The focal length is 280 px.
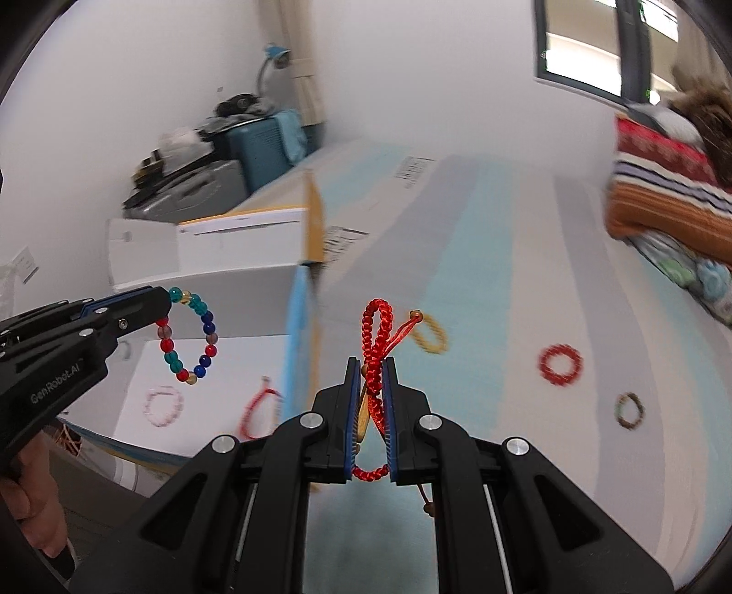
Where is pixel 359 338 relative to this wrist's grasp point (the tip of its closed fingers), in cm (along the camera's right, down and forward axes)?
(-2.1, 1.9, 26.1)

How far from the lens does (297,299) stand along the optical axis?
0.281 metres

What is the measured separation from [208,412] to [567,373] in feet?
1.593

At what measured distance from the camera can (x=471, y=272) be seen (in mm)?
506

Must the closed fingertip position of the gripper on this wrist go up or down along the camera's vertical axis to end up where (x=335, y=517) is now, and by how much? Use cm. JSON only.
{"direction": "down", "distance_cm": 18.0}

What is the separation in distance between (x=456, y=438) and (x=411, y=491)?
9.08 inches

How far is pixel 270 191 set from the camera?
824 mm

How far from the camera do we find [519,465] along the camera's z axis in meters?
0.053

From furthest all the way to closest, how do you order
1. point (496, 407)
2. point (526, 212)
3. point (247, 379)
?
point (526, 212) > point (247, 379) > point (496, 407)

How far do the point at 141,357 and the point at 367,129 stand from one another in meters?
1.228

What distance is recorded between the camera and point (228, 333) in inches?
15.19

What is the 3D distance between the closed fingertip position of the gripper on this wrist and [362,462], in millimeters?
191

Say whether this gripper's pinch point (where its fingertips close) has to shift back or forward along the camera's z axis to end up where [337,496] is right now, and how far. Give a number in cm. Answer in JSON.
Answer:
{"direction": "forward", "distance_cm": 10.4}

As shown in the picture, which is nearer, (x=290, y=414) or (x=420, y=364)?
(x=290, y=414)

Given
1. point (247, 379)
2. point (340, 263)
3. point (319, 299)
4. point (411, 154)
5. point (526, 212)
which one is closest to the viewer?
point (247, 379)

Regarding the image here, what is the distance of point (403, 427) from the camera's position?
2.91 inches

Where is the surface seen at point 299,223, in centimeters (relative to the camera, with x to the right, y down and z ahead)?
(-14.9, -15.1, 53.5)

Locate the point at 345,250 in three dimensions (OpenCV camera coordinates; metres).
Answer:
(-0.059, -0.099, 0.576)

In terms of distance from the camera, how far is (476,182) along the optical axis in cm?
85.0

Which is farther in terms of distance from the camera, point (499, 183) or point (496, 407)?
point (499, 183)

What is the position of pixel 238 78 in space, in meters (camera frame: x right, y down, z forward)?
(-0.622, -1.010, 0.885)

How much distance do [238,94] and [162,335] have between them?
1340 mm

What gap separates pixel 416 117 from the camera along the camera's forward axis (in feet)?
3.336

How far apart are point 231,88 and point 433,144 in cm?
95.9

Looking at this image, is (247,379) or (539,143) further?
(539,143)

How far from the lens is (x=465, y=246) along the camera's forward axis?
0.574 m

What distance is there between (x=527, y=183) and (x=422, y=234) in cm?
55.7
